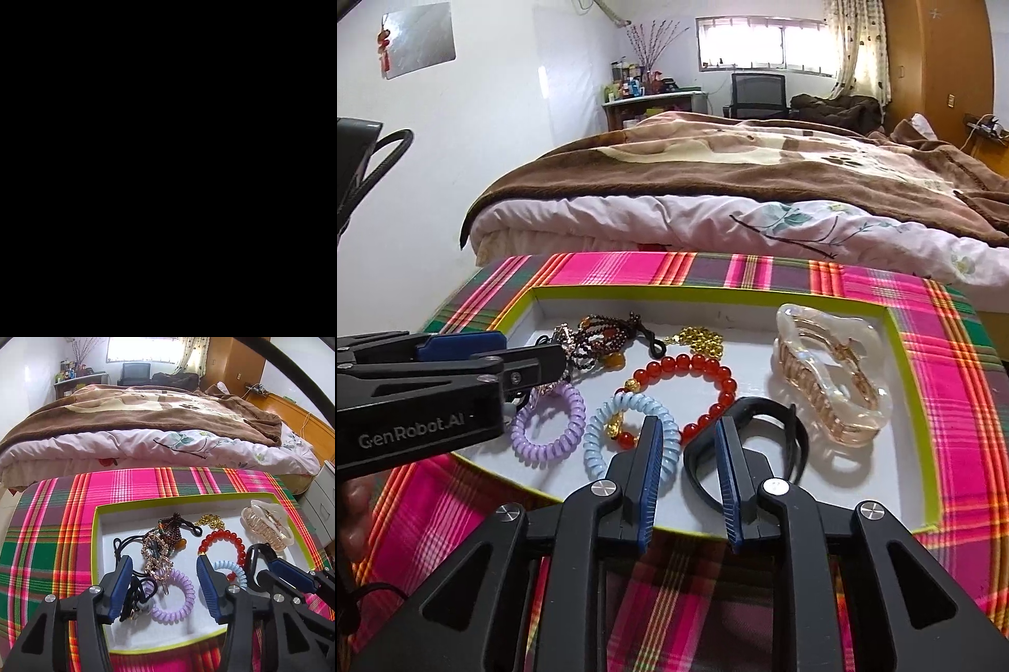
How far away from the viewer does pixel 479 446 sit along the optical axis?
175 mm

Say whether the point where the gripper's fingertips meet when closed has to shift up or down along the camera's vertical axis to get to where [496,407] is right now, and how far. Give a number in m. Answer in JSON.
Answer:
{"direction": "up", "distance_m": 0.020}

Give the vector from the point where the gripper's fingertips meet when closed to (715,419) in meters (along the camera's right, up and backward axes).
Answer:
(0.014, 0.000, -0.026)

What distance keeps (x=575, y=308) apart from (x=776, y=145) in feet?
3.322

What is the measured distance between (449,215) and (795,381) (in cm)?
155.1

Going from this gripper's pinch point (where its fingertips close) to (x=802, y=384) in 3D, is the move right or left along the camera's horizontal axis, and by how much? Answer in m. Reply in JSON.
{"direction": "right", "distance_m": 0.064}

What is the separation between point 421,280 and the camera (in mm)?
1036

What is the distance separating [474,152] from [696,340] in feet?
5.298

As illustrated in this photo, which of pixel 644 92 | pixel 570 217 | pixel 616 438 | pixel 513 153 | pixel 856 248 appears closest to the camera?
pixel 616 438

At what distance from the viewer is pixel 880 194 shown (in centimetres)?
59.5

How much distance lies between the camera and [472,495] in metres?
0.151

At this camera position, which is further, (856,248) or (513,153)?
(513,153)

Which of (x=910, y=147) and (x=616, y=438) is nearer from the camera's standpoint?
(x=616, y=438)

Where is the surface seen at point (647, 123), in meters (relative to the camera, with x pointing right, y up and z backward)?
(-0.139, 1.074, -1.345)

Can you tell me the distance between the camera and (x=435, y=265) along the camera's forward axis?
3.599ft

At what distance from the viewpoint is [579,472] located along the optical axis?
0.520ft

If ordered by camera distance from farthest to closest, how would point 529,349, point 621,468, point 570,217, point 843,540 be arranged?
point 570,217, point 529,349, point 621,468, point 843,540

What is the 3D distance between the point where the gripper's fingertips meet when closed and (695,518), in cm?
4.7

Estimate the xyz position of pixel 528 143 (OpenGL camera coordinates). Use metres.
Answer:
(-0.837, 1.107, -1.447)

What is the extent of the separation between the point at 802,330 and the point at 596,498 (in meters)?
0.141

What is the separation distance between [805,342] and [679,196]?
0.505m

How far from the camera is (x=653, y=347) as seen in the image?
0.705 feet

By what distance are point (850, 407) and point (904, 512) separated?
68mm

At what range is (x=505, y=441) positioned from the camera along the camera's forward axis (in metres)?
0.176

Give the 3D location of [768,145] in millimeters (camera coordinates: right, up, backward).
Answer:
(310, 641, -897)

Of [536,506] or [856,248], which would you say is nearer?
[536,506]

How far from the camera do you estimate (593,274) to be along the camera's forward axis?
31.1 centimetres
